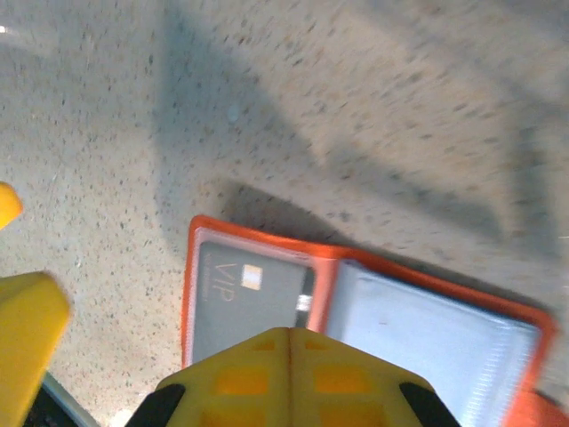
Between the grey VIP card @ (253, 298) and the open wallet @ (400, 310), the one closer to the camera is the open wallet.
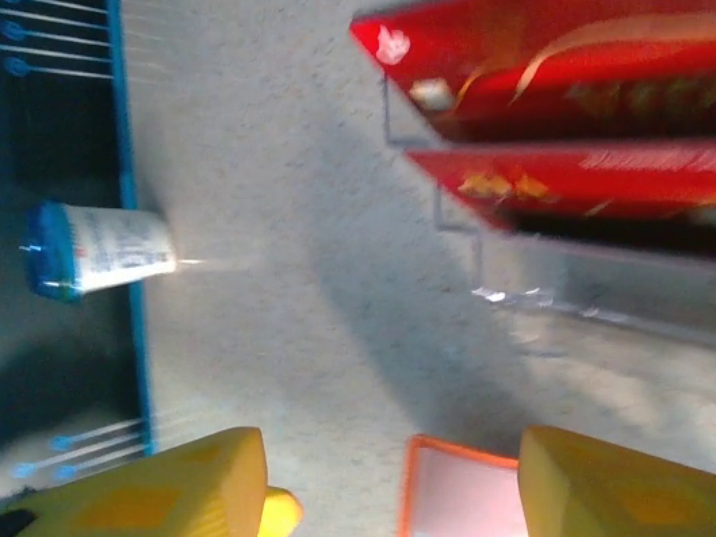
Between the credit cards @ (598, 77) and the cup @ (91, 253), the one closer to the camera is the credit cards.
